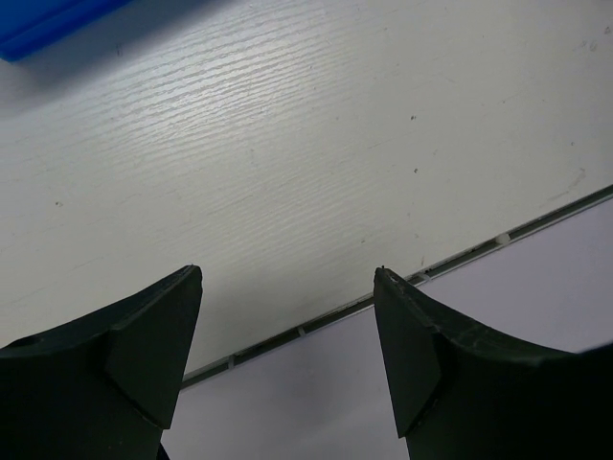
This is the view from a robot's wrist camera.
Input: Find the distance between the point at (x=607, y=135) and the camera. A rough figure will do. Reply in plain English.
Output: Maybe 274 mm.
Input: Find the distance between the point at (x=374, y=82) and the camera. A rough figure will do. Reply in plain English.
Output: Maybe 245 mm.
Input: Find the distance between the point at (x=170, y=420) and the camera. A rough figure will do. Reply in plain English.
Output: Maybe 117 mm.
